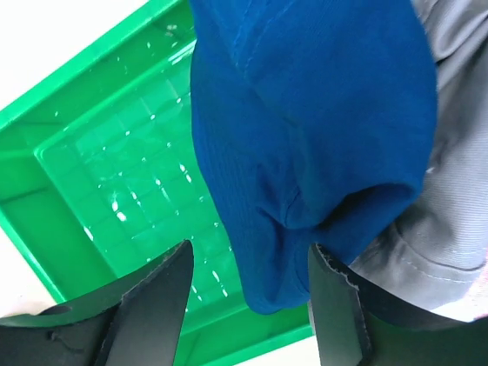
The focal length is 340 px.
For the green bin near (96, 187) to end up at the fabric near (277, 63), does it shift right or left?
A. left
B. right
B. right
From the green bin near (96, 187), which vertical direction in the image leads to the fabric near (277, 63)? Choose up or down.
A. down
B. up
B. up
Would carrying the green bin near (96, 187) to the fabric near (277, 63) move it farther from the camera or closer to the camera?
A. farther
B. closer
B. closer
